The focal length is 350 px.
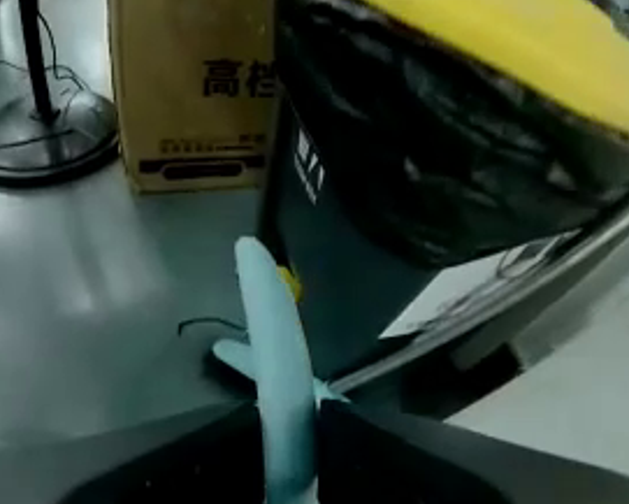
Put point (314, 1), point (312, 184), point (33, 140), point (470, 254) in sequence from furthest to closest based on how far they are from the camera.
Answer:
point (33, 140)
point (312, 184)
point (470, 254)
point (314, 1)

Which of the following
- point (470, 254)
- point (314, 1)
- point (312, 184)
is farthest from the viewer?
point (312, 184)

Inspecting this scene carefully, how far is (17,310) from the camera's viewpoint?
1.551ft

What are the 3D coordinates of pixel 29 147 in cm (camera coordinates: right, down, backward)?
(-64.8, -23.3, -63.8)

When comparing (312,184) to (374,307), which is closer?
(374,307)

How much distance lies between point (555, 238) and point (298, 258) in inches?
11.24

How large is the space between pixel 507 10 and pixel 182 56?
550 millimetres

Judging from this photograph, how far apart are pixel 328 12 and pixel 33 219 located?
2.314ft

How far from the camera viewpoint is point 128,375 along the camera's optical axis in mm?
475

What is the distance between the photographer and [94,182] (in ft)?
2.268

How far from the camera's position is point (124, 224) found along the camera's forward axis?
64.6cm

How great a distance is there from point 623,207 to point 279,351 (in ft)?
0.878

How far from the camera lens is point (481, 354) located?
549 mm

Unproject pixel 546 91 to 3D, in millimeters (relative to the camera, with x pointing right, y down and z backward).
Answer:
(100, -67, -127)

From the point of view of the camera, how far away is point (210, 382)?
19.87 inches

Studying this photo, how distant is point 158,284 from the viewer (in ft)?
1.926

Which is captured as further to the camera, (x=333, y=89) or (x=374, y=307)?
(x=374, y=307)

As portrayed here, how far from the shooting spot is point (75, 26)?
121.5cm

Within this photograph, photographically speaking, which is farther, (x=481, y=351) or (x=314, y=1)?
(x=481, y=351)

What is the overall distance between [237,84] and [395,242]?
1.661ft

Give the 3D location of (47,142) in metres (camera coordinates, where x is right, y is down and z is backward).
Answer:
(-0.612, -0.247, -0.660)

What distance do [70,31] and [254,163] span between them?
1282 millimetres

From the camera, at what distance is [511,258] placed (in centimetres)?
26.8
